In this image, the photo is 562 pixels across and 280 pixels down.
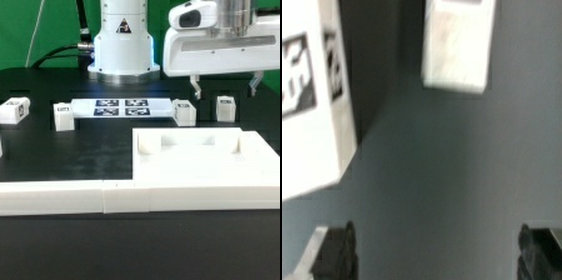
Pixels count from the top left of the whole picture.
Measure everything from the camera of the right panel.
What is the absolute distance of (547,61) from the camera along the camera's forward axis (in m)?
0.132

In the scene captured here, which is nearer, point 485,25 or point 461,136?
point 485,25

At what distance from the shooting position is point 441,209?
0.460 feet

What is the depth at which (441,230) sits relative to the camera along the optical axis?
5.60 inches

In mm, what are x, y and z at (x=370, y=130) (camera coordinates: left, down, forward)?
(35, -3, 129)

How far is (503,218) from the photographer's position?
0.145 meters

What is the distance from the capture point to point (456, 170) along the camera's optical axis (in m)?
0.137

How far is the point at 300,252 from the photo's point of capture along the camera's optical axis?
5.37 inches

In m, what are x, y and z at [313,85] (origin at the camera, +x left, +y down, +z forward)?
(0.052, -0.014, 0.094)

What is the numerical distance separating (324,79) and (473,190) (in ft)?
0.332

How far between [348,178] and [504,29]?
0.380ft

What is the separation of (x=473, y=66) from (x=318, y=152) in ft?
0.261

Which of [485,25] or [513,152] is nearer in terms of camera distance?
[485,25]

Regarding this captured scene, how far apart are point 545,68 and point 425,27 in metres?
0.082

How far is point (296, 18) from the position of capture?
89mm

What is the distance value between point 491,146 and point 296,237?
0.138 meters

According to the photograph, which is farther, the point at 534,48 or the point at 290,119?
the point at 534,48

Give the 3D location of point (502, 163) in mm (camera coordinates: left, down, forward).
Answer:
(-55, 10, 139)

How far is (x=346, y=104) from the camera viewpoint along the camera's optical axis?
0.389 feet

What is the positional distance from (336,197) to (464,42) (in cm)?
10.0

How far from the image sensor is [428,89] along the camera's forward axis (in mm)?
129
